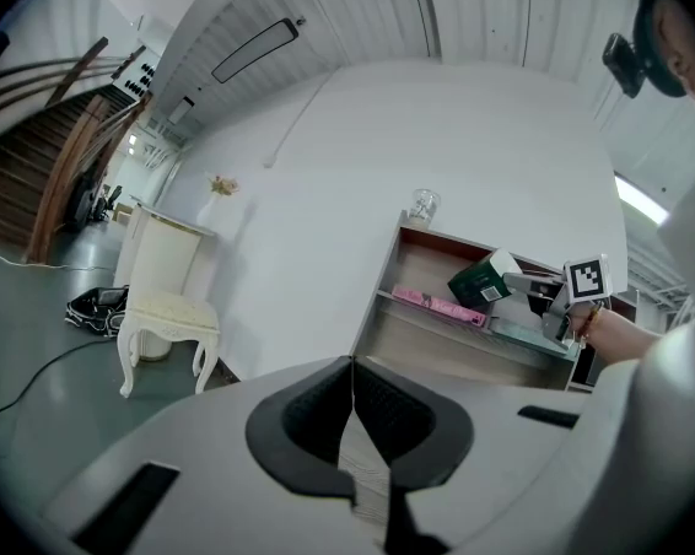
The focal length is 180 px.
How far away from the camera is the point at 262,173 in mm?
1102

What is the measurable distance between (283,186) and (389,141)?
638mm

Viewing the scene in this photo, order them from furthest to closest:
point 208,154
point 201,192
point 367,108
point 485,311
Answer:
1. point 208,154
2. point 201,192
3. point 367,108
4. point 485,311

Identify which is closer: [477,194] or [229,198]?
[477,194]

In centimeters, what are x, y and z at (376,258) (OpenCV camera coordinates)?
(10.8, -7.1, 68.5)

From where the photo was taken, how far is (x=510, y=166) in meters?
0.531

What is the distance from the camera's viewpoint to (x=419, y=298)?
449 millimetres

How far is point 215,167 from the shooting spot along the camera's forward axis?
151.7 cm

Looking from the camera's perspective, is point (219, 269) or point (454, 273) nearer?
point (454, 273)

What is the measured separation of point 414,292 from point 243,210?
1169 millimetres

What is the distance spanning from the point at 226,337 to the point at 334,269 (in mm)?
766

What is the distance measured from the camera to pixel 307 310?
75.9cm

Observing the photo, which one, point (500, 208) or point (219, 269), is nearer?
point (500, 208)

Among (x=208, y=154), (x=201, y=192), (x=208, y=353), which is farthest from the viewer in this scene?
(x=208, y=154)

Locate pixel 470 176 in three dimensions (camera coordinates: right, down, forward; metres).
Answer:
(0.491, -0.400, 0.594)

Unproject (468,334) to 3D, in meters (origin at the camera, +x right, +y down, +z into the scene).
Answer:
(0.380, 0.184, 0.513)

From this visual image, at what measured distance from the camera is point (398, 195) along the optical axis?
69.7 cm

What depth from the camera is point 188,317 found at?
0.573m

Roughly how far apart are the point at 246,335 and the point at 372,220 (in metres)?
0.836

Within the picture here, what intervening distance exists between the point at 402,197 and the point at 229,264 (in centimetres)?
104.7

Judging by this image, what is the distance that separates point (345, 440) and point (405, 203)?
777mm

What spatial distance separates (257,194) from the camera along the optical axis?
1.068 metres

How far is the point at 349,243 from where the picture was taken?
0.741 metres
